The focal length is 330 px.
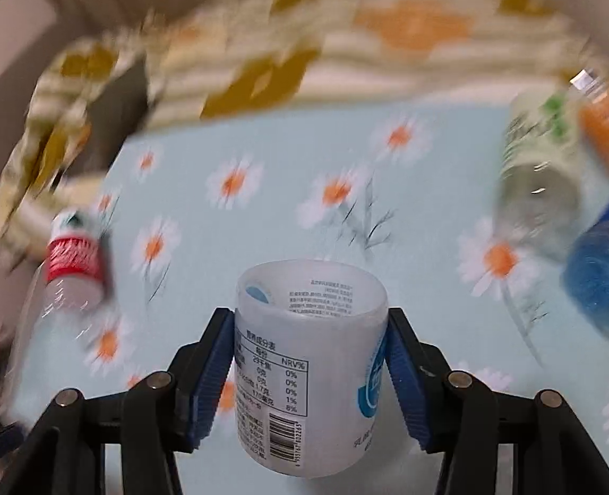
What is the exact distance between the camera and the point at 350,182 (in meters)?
0.256

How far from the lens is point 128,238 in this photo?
30.5 centimetres

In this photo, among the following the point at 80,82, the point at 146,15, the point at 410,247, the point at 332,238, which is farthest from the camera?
the point at 146,15

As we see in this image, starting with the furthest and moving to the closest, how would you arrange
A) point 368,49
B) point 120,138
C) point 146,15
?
point 146,15, point 120,138, point 368,49

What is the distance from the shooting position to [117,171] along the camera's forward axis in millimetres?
370

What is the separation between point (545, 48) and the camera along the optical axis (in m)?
0.462

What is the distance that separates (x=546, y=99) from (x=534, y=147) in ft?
0.177

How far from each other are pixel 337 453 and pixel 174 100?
3.001 ft

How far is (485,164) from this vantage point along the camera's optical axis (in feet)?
0.745

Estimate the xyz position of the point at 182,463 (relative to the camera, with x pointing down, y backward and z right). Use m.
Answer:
(0.158, -0.187, -0.088)

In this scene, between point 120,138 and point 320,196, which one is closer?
point 320,196

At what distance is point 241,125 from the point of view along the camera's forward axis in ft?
1.088

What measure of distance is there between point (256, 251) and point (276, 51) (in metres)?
0.699

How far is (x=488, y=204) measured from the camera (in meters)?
0.212

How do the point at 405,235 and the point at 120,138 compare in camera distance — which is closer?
the point at 405,235

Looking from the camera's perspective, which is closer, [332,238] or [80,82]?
[332,238]

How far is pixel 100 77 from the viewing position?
88.6cm

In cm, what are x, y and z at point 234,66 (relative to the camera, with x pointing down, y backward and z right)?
(-49.5, -78.3, -19.4)

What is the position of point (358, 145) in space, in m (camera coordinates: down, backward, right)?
(-0.088, -0.271, 0.046)

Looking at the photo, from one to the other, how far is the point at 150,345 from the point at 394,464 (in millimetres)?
204

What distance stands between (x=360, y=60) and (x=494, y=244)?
545mm

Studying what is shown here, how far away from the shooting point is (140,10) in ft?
4.006

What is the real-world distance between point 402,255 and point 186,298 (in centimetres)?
17.0
